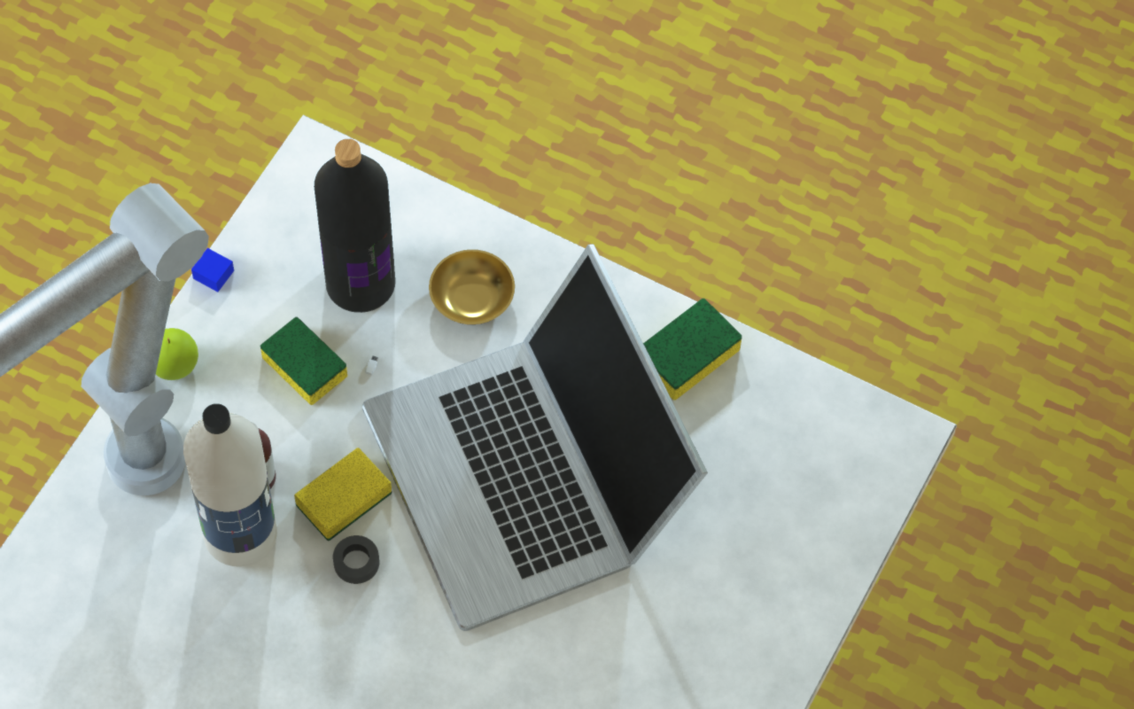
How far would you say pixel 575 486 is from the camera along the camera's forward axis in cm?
336.3

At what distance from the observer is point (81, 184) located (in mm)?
4433

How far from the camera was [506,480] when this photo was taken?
11.043ft

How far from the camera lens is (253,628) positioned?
328.4 cm

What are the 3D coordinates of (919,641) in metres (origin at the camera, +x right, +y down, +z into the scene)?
(0.516, 0.420, 4.090)

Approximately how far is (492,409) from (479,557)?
19.8 centimetres

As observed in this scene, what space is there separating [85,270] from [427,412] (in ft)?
1.823

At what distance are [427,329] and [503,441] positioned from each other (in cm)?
18.9

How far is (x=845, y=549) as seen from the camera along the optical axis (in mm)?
3345

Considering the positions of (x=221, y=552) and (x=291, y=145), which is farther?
(x=291, y=145)

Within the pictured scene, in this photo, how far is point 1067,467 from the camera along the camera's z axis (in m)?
4.227

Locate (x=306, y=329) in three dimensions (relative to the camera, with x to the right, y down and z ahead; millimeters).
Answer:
(-321, -31, 3437)

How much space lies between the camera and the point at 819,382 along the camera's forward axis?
3.451 m

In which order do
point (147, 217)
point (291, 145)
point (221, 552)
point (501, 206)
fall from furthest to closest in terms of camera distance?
point (501, 206) → point (291, 145) → point (221, 552) → point (147, 217)

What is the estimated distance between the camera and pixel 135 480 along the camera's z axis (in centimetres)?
333.3

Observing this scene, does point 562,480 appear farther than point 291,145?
No

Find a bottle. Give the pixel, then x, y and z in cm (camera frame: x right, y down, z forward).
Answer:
(230, 486), at (-37.7, 14.9, 312.9)

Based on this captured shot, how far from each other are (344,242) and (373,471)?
0.278m
